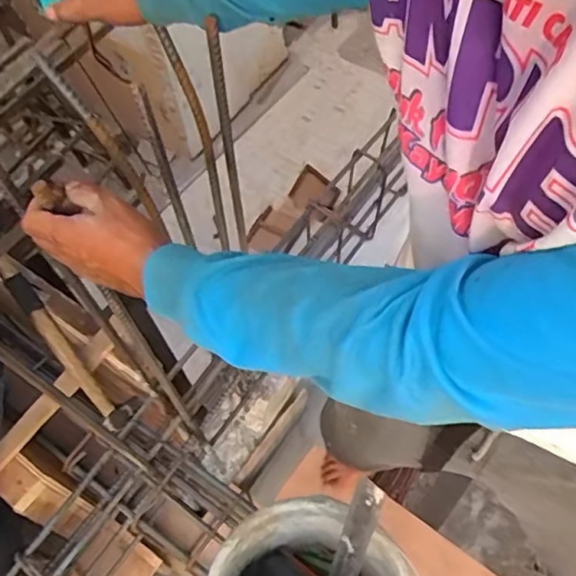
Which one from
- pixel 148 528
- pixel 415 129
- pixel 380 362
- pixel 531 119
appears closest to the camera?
pixel 531 119

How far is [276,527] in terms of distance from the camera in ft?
2.526

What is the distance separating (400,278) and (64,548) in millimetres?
946

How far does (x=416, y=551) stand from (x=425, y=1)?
1126 millimetres

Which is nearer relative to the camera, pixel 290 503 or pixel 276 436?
pixel 290 503

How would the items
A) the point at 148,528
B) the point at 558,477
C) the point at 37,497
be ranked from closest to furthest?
the point at 558,477 → the point at 37,497 → the point at 148,528

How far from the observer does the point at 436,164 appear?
36.2 centimetres

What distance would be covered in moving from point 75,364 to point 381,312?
776mm

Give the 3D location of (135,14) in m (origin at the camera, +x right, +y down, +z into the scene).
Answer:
(-0.170, -0.304, 0.665)

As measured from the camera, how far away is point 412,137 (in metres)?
0.370

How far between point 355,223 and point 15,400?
782 millimetres

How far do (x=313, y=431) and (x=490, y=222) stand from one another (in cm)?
156.6

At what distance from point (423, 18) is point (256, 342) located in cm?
20.7

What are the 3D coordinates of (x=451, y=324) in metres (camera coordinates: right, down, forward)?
(0.078, 0.017, 0.280)

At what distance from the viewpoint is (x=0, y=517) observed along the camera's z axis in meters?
1.157

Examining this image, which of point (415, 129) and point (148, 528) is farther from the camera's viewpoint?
point (148, 528)

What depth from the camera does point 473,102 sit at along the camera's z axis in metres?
0.285

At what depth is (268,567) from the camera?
2.544 ft

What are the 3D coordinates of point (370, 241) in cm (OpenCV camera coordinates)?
(19.6, -11.0, 141.3)

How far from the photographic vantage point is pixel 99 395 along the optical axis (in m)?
0.978

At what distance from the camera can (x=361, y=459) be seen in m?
0.801

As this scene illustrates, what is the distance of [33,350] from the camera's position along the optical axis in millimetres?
1260

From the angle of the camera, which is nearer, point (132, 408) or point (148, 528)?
point (132, 408)
